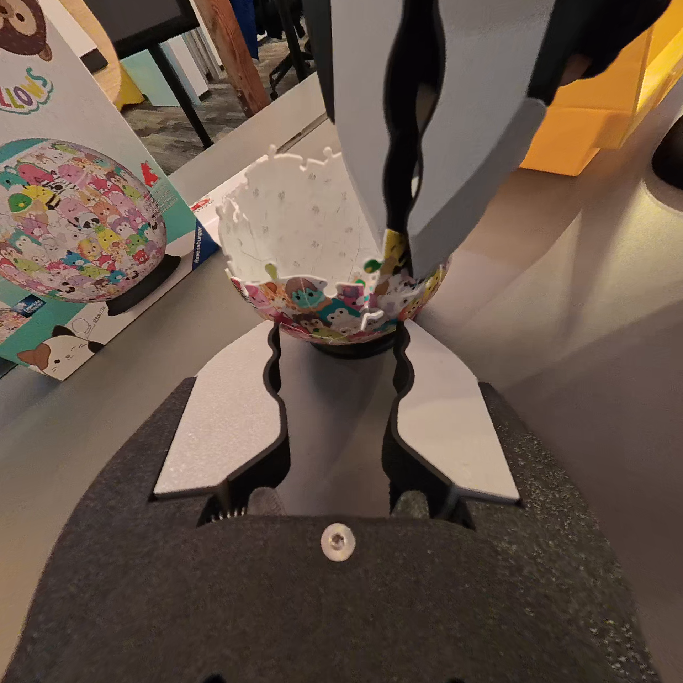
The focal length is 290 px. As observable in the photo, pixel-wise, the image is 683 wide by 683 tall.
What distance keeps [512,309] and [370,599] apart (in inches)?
7.61

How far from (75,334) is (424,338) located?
0.299 meters

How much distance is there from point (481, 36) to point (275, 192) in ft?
0.471

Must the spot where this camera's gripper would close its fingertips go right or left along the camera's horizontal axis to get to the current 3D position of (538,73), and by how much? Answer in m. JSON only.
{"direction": "right", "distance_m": 0.044}

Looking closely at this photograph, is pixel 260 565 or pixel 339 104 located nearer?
pixel 260 565

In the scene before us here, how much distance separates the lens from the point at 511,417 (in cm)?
7.9

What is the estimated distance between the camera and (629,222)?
20.4cm

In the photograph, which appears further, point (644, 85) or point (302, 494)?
point (644, 85)

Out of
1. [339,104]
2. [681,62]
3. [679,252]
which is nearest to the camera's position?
[339,104]

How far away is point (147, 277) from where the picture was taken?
0.274 meters

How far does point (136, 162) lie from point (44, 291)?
124 millimetres

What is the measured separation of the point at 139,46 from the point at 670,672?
108.3 cm

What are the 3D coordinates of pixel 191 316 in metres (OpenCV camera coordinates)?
(-0.139, -0.023, 0.265)

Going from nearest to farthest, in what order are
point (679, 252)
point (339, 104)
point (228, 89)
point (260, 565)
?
point (260, 565) → point (339, 104) → point (679, 252) → point (228, 89)

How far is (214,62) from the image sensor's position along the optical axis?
3456mm

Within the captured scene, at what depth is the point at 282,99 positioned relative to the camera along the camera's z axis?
1.723 feet

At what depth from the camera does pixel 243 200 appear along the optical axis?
17.1 cm

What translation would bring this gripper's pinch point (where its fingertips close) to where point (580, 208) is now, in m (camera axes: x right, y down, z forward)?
(0.186, -0.095, 0.078)

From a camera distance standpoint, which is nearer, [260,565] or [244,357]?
[260,565]

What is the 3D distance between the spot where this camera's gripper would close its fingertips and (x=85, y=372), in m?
0.261

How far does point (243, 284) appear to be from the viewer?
0.475 feet

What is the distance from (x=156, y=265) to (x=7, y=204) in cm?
9.7

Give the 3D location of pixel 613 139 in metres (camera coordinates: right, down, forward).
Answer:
(0.194, -0.145, 0.205)

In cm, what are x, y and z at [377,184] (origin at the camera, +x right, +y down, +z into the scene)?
(1.2, -5.2, 9.6)

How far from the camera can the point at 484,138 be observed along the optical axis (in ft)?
0.237

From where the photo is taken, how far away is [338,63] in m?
0.089

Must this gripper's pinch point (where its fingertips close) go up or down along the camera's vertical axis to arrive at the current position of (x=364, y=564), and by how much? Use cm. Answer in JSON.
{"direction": "down", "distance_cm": 4.5}
